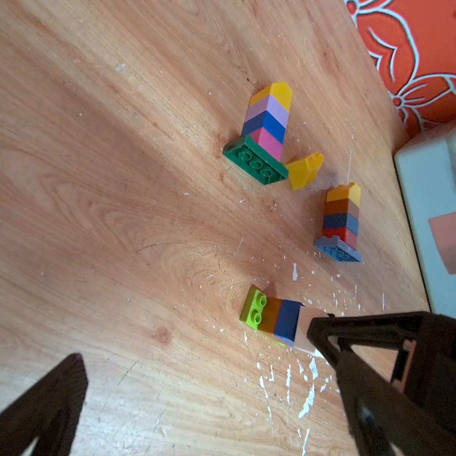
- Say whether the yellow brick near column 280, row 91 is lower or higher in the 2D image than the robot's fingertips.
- higher
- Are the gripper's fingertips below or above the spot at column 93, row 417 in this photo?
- above
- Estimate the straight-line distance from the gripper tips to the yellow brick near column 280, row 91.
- 0.26 meters
